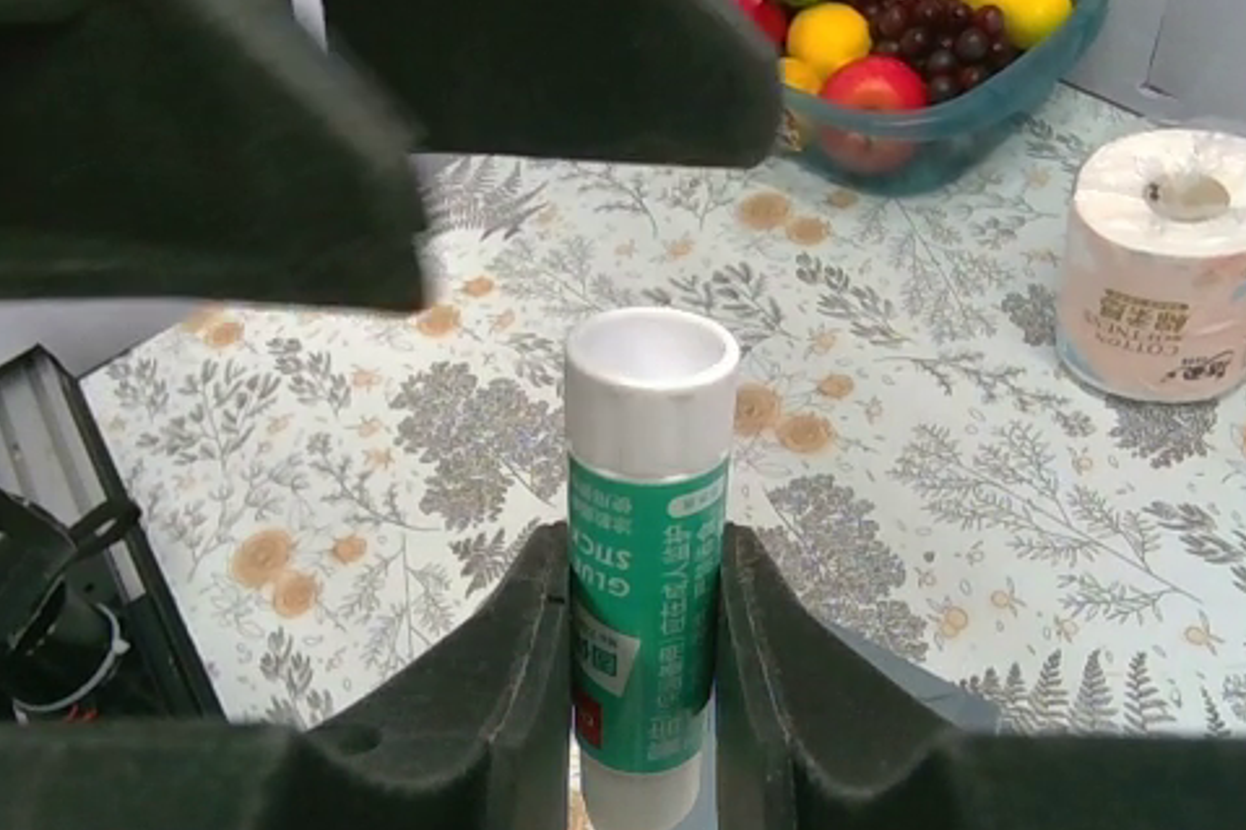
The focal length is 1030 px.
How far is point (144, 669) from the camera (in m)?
0.568
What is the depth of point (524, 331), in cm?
69.4
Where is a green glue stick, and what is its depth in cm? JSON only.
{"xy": [651, 368], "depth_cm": 10.9}
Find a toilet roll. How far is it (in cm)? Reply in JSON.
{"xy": [1184, 230], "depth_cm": 48.4}
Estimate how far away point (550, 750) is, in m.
0.073
